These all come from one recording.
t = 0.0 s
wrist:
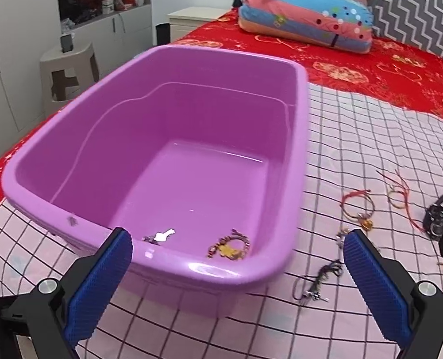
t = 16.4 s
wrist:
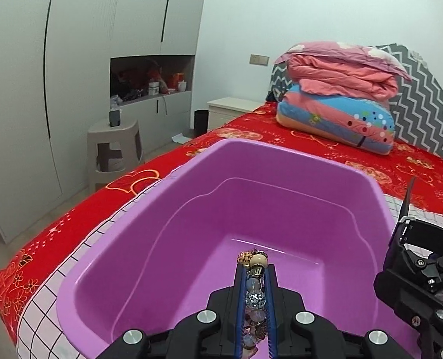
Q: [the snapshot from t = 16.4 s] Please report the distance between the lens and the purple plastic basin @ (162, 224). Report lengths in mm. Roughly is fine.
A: That's 241 millimetres.
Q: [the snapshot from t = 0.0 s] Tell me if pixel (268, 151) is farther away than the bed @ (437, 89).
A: Nope.
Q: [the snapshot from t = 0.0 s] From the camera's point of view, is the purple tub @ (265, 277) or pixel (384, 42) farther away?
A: Pixel (384, 42).
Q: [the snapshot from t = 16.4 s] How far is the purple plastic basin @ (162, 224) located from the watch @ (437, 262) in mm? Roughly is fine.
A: Around 239 millimetres, point to point.
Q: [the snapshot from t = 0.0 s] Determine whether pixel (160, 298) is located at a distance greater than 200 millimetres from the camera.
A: Yep.
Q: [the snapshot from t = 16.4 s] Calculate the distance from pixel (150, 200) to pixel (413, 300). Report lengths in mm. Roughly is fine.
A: Around 216 millimetres, point to point.
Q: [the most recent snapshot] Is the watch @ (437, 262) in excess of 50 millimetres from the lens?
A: Yep.
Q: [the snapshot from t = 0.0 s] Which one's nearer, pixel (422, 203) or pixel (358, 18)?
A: Looks like pixel (422, 203).
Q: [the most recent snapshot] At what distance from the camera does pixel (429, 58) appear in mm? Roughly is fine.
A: 1162 millimetres or so.
